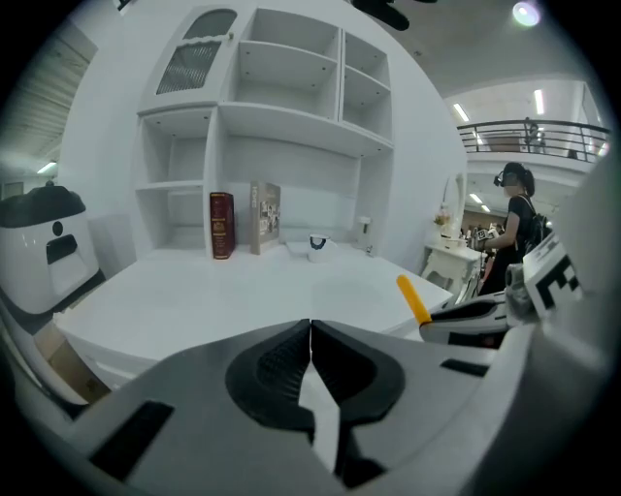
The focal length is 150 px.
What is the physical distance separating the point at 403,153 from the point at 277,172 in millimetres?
881

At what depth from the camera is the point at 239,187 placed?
0.614 metres

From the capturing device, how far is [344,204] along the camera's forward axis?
0.806 m

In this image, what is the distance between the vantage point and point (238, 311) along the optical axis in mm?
249

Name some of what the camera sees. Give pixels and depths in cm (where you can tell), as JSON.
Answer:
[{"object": "person", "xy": [511, 209]}, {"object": "yellow handle", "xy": [412, 298], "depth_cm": 16.0}]

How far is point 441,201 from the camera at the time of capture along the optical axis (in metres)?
1.127

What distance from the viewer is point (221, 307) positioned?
0.250m

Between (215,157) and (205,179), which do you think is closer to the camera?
(205,179)

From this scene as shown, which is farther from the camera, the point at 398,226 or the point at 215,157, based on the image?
the point at 398,226

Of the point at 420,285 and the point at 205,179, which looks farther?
the point at 420,285

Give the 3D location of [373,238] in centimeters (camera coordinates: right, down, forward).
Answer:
(32.4, -4.3, 69.9)

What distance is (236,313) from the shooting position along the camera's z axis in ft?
0.798

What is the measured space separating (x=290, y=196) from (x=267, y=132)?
0.312m

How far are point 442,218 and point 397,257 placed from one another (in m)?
0.604

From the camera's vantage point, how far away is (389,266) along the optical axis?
550mm

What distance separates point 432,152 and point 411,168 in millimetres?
392

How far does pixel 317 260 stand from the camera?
0.520 m

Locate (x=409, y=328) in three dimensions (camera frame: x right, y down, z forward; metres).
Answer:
(0.229, 0.185, 0.267)
